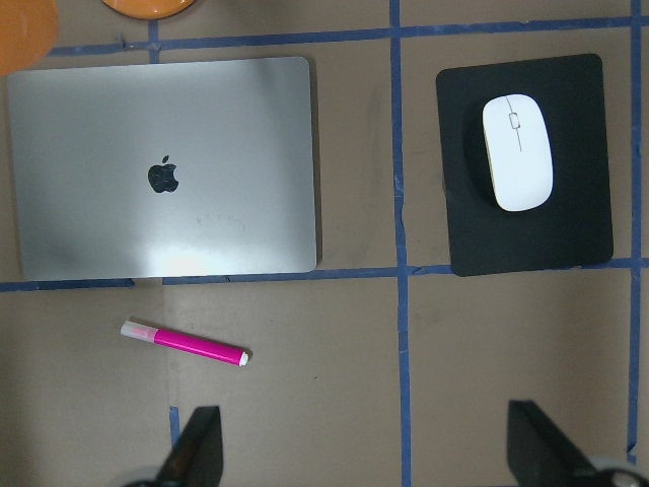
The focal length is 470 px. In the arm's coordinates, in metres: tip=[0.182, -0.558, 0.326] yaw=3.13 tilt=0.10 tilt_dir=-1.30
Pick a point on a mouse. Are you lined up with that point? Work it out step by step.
Mouse: pixel (517, 141)
Spot straight below the gripper: (348, 295)
Offset right in the picture: about 0.163 m
Offset up in the picture: about 0.147 m
Picture right, in the arm's axes = (cos(yaw), sin(yaw)) = (cos(3.13), sin(3.13)) = (-1.000, 0.012)
Picture up, in the arm's axes = (-sin(yaw), cos(yaw)) = (-0.012, -1.000)
Move = offset right * picture right + offset up * picture up = 0.163 * (-1.000, 0.012) + 0.147 * (-0.012, -1.000) = (-0.165, -0.145) m
New position = tip + move = (0.182, -0.558) + (-0.165, -0.145) = (0.017, -0.703) m
Distance to move = sqrt((-0.165)^2 + (-0.145)^2) = 0.220 m
Lined up (within 0.02 m)? 0.220 >= 0.02, so no
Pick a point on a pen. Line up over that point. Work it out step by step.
Pen: pixel (169, 339)
Spot straight below the gripper: (348, 295)
Offset right in the picture: about -0.187 m
Offset up in the picture: about -0.042 m
Picture right, in the arm's axes = (cos(yaw), sin(yaw)) = (cos(3.13), sin(3.13)) = (-1.000, 0.012)
Picture up, in the arm's axes = (-sin(yaw), cos(yaw)) = (-0.012, -1.000)
Move = offset right * picture right + offset up * picture up = -0.187 * (-1.000, 0.012) + (-0.042) * (-0.012, -1.000) = (0.188, 0.040) m
New position = tip + move = (0.182, -0.558) + (0.188, 0.040) = (0.370, -0.518) m
Distance to move = sqrt(0.188^2 + 0.040^2) = 0.192 m
Lined up before moving (within 0.02 m)? 0.192 >= 0.02, so no
